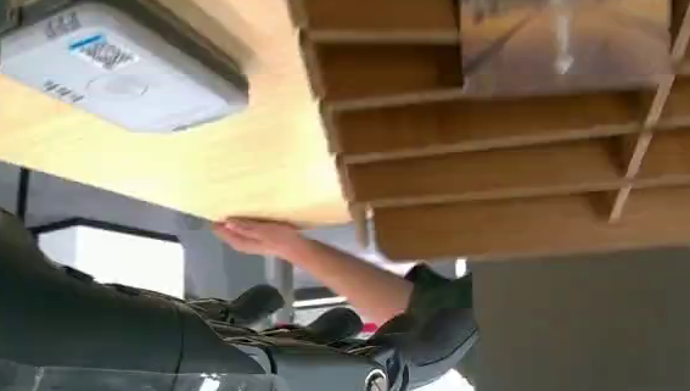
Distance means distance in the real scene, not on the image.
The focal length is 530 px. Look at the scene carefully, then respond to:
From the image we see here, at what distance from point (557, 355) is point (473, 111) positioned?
8.70 inches

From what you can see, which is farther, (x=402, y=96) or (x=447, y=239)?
(x=447, y=239)

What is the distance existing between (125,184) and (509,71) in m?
0.451

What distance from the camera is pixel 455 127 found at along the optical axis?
0.585ft

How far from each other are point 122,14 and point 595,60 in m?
0.201

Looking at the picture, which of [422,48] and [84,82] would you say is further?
[84,82]

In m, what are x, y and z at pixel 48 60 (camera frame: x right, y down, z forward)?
(-0.145, -0.066, 0.255)

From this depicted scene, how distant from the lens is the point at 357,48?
165 millimetres

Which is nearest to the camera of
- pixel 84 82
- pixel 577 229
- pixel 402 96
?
pixel 402 96

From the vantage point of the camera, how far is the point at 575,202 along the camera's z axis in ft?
0.696

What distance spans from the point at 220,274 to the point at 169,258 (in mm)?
2764

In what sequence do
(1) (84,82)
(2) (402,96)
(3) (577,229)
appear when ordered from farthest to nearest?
(1) (84,82) > (3) (577,229) > (2) (402,96)

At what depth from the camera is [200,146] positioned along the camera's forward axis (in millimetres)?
438

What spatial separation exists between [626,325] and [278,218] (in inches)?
18.55

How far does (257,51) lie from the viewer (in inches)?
12.38

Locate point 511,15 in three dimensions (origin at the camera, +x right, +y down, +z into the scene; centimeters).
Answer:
(4.4, -4.8, 13.9)

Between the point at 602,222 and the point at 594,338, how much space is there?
0.155 m

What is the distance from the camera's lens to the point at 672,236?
0.206 m

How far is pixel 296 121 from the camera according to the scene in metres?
0.409

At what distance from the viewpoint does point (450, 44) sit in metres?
0.162

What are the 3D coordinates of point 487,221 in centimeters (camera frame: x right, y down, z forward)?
(5.9, 1.1, 21.7)

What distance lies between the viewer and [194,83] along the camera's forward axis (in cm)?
28.9

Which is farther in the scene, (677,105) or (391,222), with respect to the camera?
(391,222)
